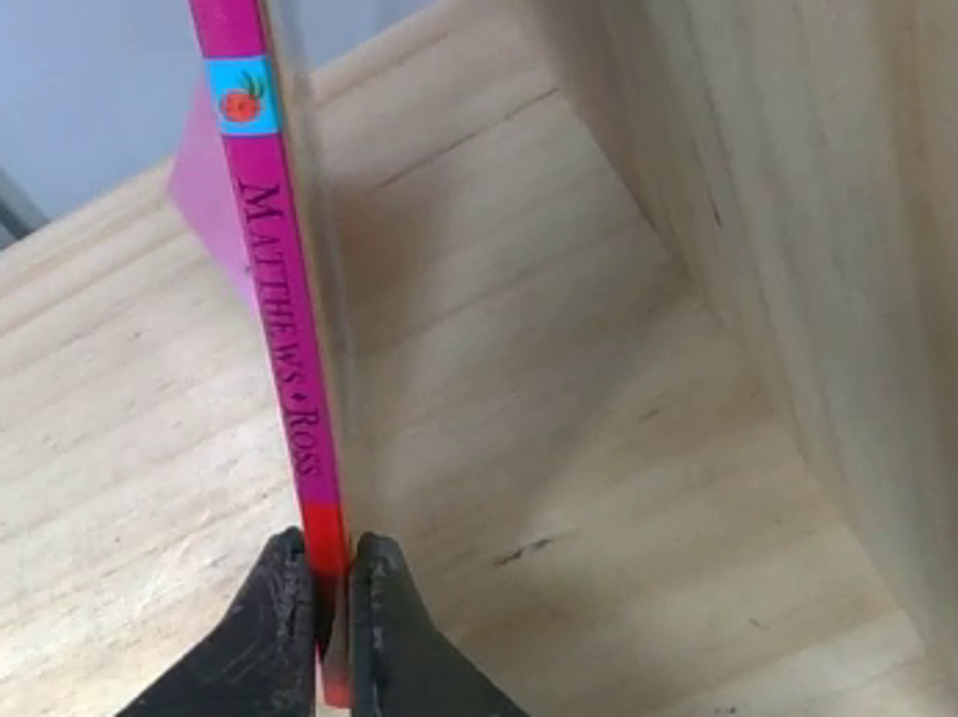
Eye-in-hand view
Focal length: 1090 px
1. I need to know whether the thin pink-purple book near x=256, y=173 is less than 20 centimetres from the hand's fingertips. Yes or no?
yes
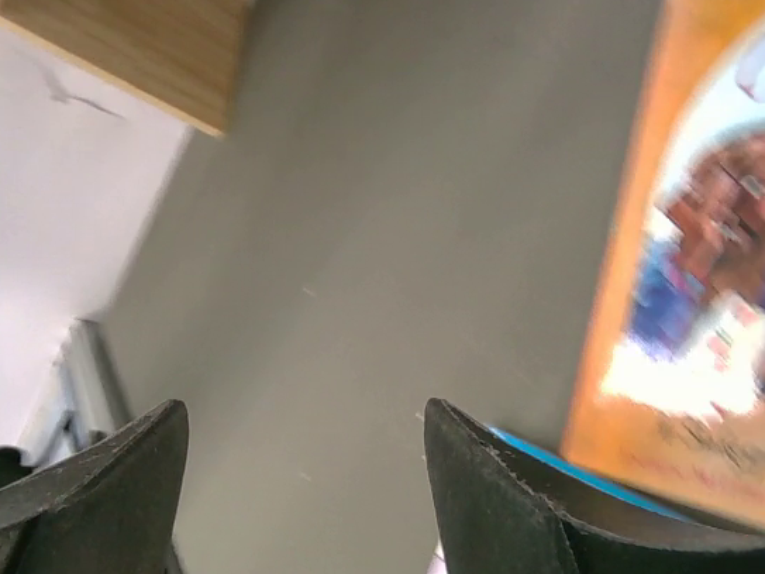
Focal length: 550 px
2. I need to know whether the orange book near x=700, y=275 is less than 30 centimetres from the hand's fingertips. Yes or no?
yes
